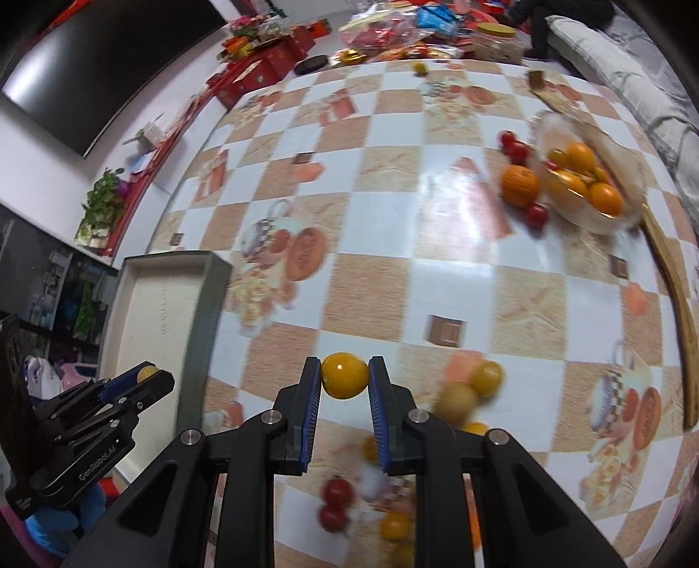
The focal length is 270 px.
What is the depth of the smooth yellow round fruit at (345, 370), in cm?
12.1
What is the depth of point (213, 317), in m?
0.239
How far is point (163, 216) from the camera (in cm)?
134.0
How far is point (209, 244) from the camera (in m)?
0.292
